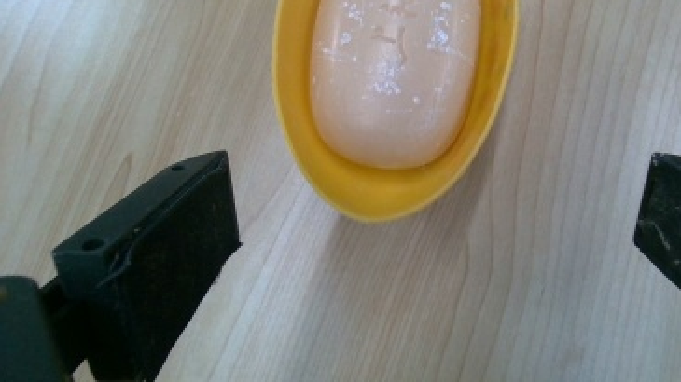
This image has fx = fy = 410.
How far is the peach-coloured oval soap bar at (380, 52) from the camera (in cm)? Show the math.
Physical size ≈ 5.4 cm
Opposite edges: (312, 52), (476, 52)
Size in the image = 476 - 312 = 164 px
Distance from the camera = focal length × physical size / size in the image = 410 × 5.4 / 164 = 13.5 cm
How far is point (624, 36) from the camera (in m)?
0.182
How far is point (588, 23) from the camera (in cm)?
18.3
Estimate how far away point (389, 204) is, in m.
0.127
